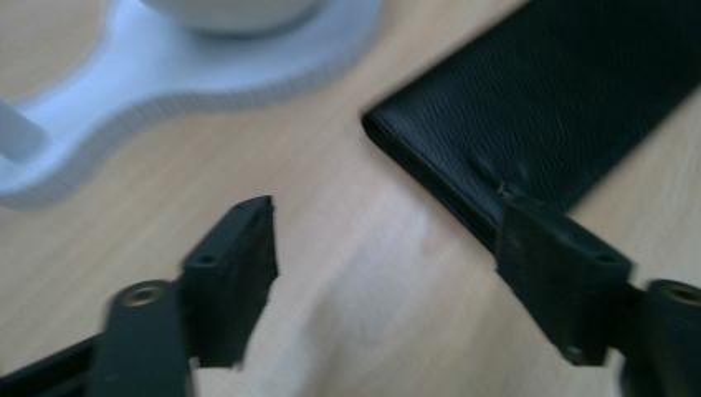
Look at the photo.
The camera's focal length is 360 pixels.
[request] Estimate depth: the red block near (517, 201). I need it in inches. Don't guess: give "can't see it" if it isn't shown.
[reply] can't see it
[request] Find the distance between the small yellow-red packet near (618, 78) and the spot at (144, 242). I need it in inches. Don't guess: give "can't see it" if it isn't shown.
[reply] can't see it
[request] case visible? Answer yes or no.
[reply] yes
